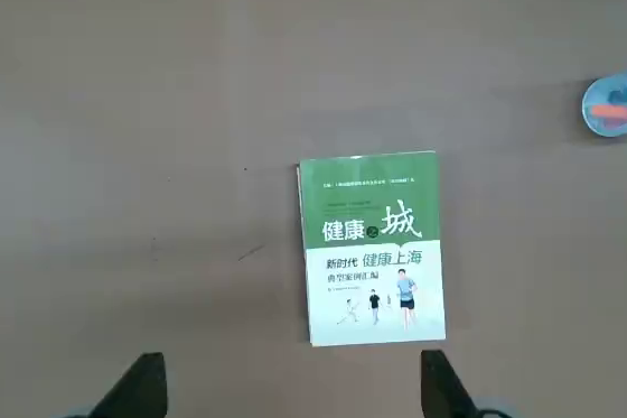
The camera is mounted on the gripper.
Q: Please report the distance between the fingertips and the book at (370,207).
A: 40.3 cm
